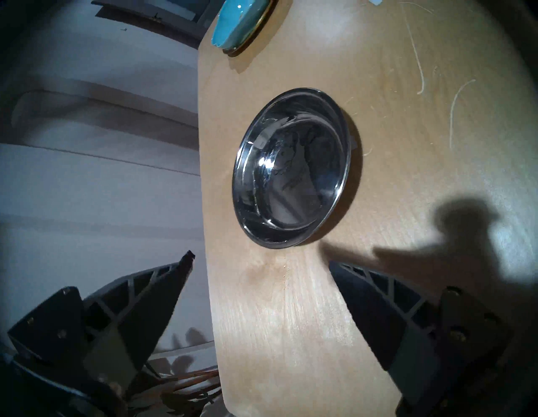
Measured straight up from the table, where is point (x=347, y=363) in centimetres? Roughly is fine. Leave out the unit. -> 0
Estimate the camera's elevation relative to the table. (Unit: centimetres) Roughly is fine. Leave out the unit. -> 20
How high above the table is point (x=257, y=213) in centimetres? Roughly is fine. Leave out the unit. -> 2
